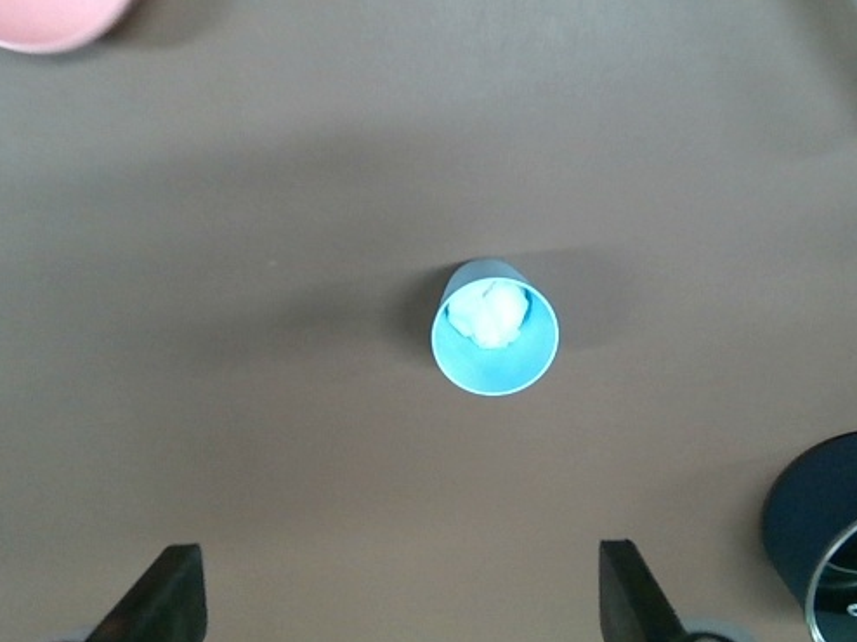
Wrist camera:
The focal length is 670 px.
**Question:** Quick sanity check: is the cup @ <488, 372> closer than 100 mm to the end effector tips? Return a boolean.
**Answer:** False

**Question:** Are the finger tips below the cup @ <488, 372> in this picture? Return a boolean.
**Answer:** True

